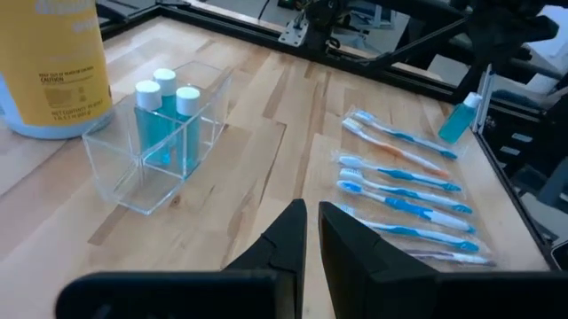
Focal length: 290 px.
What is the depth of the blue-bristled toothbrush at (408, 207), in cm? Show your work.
True span: about 18.5 cm
Opposite edges: (337, 182), (475, 231)
Apparent span = sqrt((475 - 337)^2 + (231 - 182)^2) = 146 px
Depth = focal length * true span / apparent span = 290 * 18.5 / 146 = 36.7 cm
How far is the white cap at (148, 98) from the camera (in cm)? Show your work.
True span: about 2.9 cm
Opposite edges: (148, 81), (148, 110)
Apparent span = 110 - 81 = 29 px
Depth = focal length * true span / apparent span = 290 * 2.9 / 29 = 29.0 cm
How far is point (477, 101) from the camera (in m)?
0.490
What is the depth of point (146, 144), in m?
0.314
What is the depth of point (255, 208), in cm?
32.5
